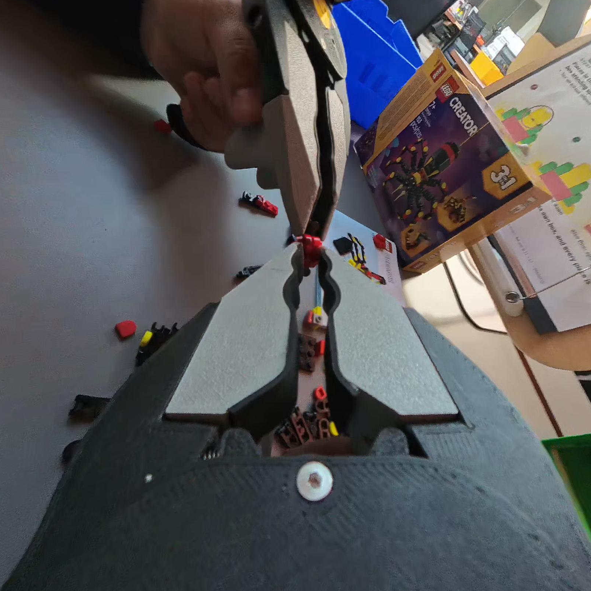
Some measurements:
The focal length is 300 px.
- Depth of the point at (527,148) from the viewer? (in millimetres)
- Estimated at 308 mm.
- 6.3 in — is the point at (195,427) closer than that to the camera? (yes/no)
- yes
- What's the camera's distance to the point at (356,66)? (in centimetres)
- Estimated at 35.7 cm.
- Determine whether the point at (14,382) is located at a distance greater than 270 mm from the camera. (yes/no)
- no
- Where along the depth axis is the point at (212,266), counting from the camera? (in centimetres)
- About 20.3 cm.
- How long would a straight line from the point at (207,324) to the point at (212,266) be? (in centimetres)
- Close to 12.0 cm.
